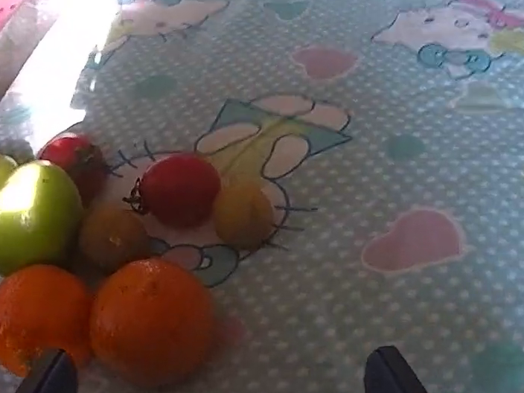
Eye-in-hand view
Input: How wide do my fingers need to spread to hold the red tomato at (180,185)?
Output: About 0.031 m.
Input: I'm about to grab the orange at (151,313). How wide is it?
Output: About 0.039 m.
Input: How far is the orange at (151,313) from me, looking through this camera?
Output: About 0.135 m.
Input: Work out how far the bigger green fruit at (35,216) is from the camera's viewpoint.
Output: About 0.156 m.
